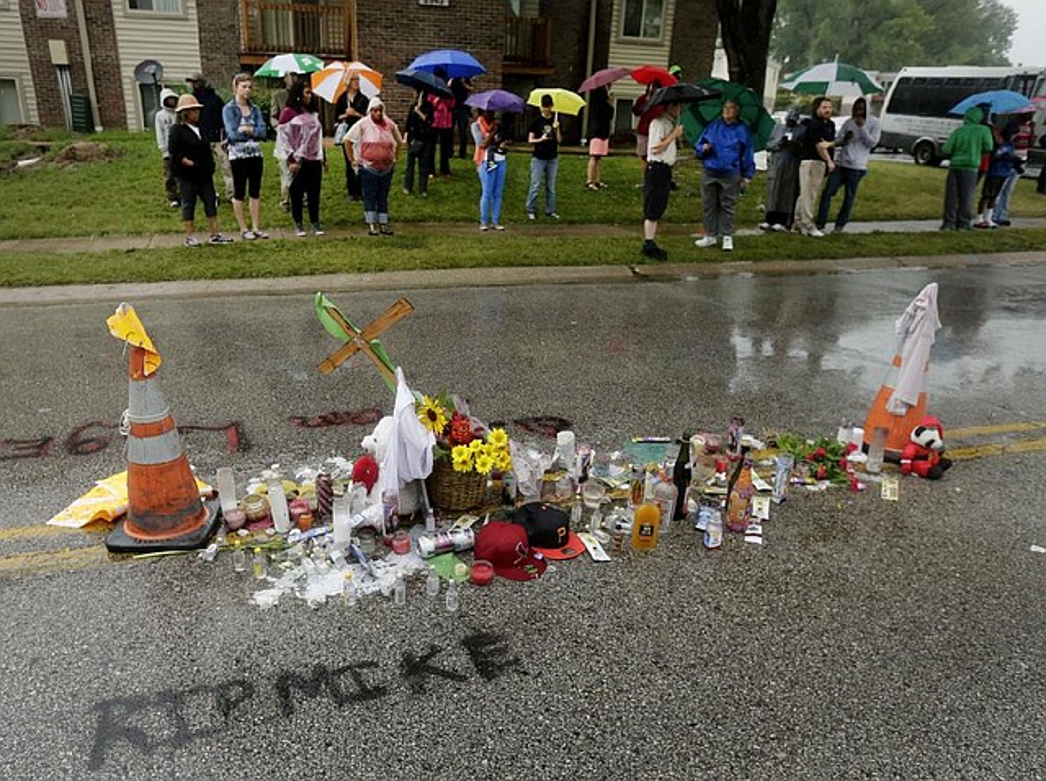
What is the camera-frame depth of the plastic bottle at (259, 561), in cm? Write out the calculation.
Edges: (259, 547), (260, 580)
Real size across the view: about 16.2 cm
Apparent size = sqrt((260 - 259)^2 + (580 - 547)^2) = 33 px
Focal length: about 810 px
Depth = focal length * real size / apparent size = 810 * 16.2 / 33 = 397.6 cm
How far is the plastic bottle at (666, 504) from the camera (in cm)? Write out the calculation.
Edges: (663, 474), (667, 532)
Real size across the view: about 32.5 cm
Apparent size = sqrt((667 - 663)^2 + (532 - 474)^2) = 58 px
Depth = focal length * real size / apparent size = 810 * 32.5 / 58 = 453.9 cm
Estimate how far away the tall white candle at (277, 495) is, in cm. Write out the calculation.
Edges: (272, 466), (283, 533)
Real size across the view: about 35.6 cm
Apparent size = sqrt((283 - 272)^2 + (533 - 466)^2) = 68 px
Depth = focal length * real size / apparent size = 810 * 35.6 / 68 = 424.1 cm
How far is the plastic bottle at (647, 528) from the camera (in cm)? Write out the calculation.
Edges: (649, 501), (643, 550)
Real size across the view: about 25.9 cm
Apparent size = sqrt((649 - 643)^2 + (550 - 501)^2) = 49 px
Depth = focal length * real size / apparent size = 810 * 25.9 / 49 = 428.1 cm
